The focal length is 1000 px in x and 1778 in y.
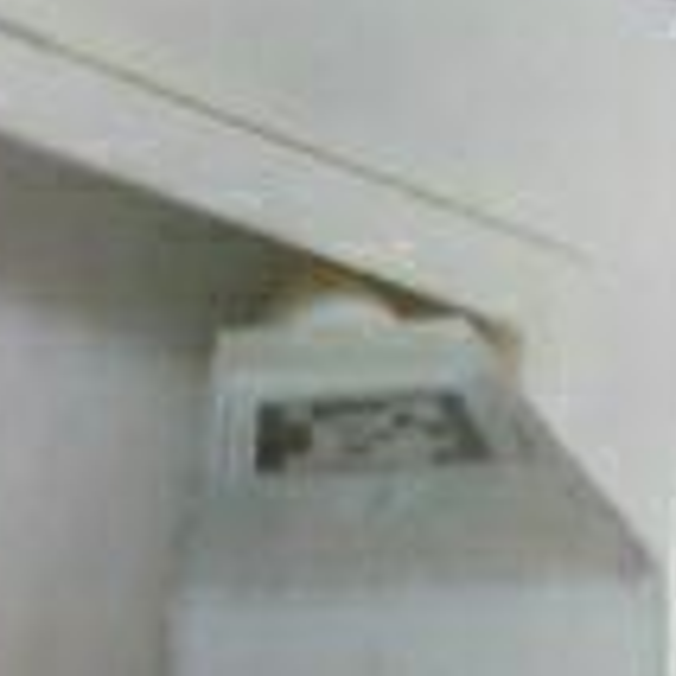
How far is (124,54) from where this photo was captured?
0.381 ft

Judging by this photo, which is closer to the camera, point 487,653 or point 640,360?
point 487,653

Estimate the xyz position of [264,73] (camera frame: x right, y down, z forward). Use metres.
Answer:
(-0.009, -0.017, 0.118)

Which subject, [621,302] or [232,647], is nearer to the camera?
[232,647]

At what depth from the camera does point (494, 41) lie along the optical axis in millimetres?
120

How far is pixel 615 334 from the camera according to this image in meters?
0.123

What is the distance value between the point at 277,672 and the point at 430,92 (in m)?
0.064

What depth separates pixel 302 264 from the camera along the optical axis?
125 millimetres

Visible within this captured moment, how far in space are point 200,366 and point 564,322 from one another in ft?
0.176

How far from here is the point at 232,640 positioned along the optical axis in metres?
0.063

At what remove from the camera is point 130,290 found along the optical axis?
0.476 feet

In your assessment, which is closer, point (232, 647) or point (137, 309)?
point (232, 647)

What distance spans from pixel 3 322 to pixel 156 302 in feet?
0.071

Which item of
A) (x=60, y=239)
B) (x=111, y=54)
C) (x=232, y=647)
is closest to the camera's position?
(x=232, y=647)

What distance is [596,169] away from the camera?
0.399 feet

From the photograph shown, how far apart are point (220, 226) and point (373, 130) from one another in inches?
1.34

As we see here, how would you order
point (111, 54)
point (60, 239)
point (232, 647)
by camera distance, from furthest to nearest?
point (60, 239)
point (111, 54)
point (232, 647)

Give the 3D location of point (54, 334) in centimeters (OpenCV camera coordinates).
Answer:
(-4.1, 0.0, 14.5)

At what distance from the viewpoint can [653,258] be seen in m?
0.123

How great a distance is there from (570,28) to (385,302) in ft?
0.095

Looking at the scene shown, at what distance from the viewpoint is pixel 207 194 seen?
0.389 feet

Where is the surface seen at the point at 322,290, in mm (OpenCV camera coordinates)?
(-2, -3, 124)

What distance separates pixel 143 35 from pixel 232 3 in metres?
0.011
